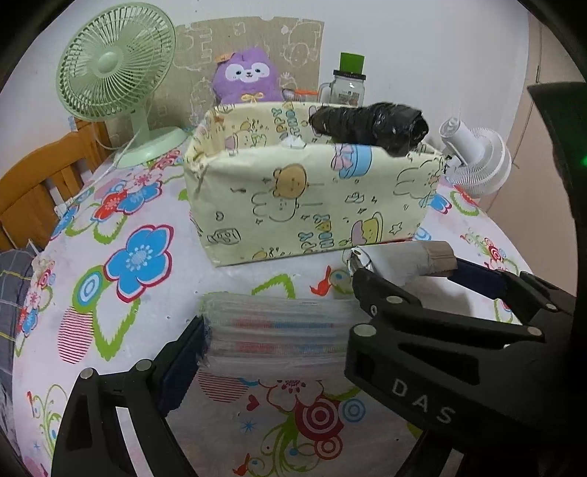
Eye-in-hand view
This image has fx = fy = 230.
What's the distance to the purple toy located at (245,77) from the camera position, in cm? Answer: Its depth is about 36.4cm.
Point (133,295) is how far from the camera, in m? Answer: 0.155m.
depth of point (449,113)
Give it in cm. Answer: Its depth is about 61.6cm.
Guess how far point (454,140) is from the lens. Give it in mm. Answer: Estimated at 521mm.
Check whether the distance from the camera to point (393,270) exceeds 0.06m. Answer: yes
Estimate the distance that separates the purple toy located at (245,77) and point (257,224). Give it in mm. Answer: That's roughly 387mm.
